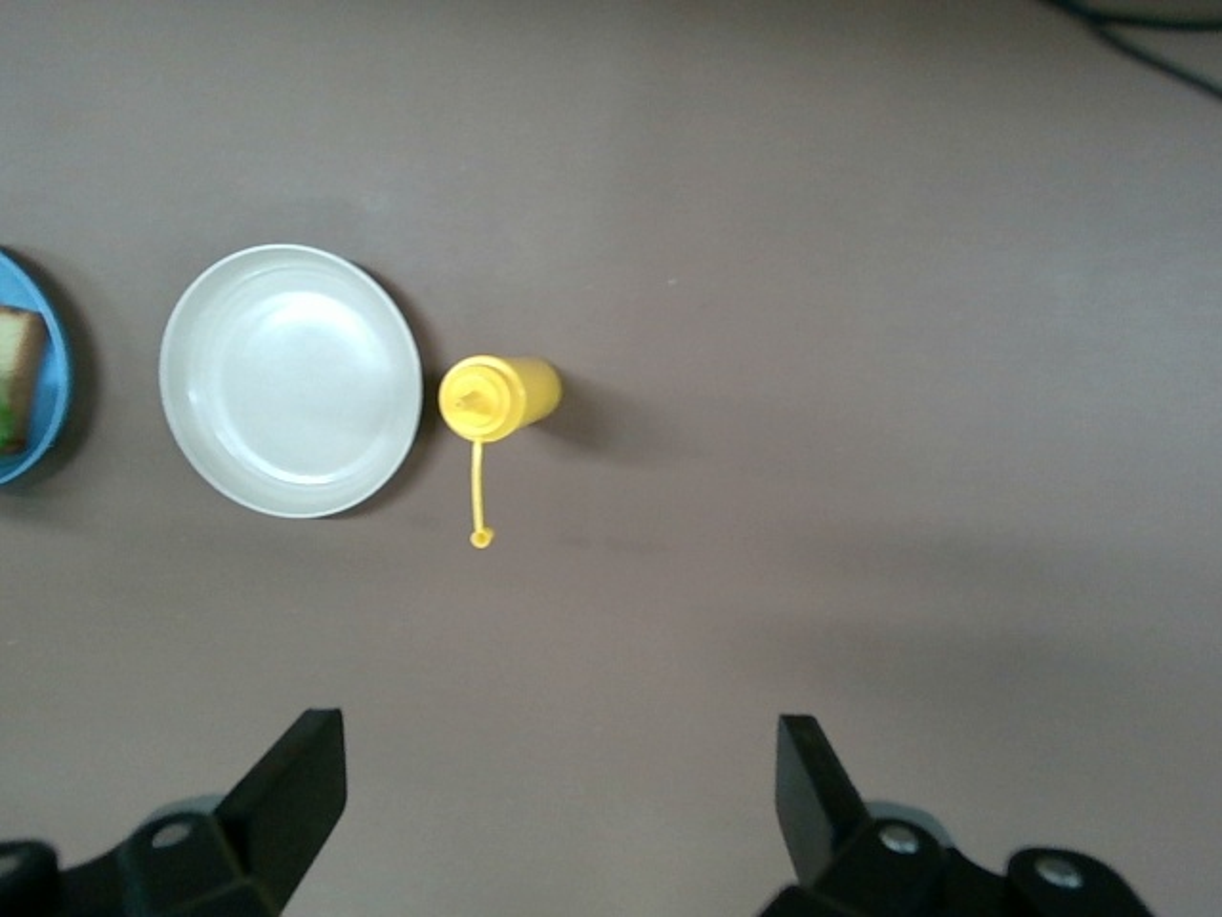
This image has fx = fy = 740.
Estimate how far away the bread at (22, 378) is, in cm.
57.0
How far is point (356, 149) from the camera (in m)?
0.530
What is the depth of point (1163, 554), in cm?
51.9
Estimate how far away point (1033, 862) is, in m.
0.098
